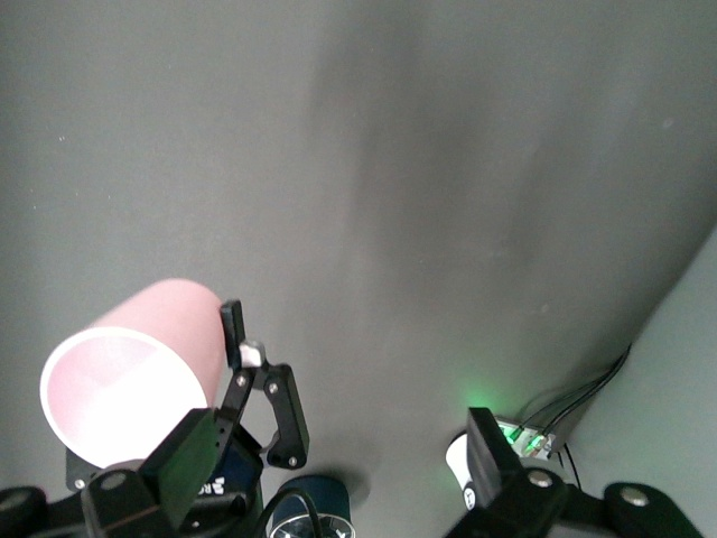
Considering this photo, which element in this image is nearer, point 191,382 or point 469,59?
point 191,382

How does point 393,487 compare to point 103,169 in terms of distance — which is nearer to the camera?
point 103,169

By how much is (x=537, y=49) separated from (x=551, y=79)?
0.043 m

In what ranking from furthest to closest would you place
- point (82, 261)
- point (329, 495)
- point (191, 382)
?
point (329, 495) → point (82, 261) → point (191, 382)

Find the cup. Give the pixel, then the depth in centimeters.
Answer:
[129, 376], 23.2 centimeters

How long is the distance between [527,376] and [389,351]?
0.933 ft

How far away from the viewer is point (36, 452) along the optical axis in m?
0.781

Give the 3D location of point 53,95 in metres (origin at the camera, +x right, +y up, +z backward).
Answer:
(-0.361, 0.205, -0.503)

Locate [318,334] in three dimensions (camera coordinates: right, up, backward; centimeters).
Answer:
(-7.1, -10.6, -71.8)

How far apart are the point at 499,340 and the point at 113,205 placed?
0.644m

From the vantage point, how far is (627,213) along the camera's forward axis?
0.670 meters

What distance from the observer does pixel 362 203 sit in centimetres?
61.4

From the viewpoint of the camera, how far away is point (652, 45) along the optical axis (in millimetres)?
551

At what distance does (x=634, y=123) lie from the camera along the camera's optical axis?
60.0cm

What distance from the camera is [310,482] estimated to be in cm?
88.5

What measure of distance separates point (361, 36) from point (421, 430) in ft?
2.330

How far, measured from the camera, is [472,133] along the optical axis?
1.908ft

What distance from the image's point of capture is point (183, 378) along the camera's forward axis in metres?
0.227
